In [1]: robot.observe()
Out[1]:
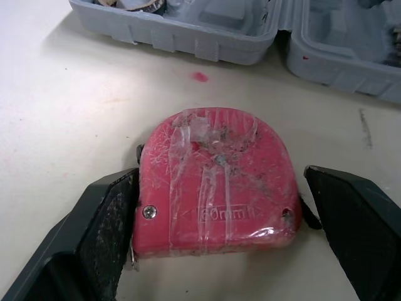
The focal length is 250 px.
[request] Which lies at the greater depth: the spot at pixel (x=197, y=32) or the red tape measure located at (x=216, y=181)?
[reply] the spot at pixel (x=197, y=32)
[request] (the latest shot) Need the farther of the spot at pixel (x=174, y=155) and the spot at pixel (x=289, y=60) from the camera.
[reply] the spot at pixel (x=289, y=60)
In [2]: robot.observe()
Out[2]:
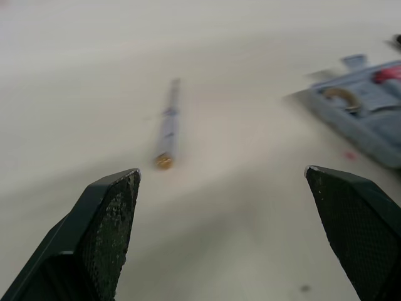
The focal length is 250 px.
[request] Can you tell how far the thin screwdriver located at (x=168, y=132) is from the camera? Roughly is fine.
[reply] about 20 cm
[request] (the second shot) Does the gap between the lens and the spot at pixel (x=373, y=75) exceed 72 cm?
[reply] no
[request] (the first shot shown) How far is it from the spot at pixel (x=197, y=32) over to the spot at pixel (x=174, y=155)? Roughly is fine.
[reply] about 7 cm
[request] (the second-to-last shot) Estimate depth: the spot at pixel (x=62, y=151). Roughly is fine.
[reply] about 11 cm
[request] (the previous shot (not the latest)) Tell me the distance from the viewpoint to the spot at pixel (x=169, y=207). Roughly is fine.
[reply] about 8 cm
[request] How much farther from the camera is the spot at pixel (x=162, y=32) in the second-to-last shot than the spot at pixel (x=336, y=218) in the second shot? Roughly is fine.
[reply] 4 cm
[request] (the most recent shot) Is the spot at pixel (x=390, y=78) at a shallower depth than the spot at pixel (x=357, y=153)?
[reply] no
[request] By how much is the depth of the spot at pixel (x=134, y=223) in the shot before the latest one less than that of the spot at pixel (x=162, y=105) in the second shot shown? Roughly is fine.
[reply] 14 cm
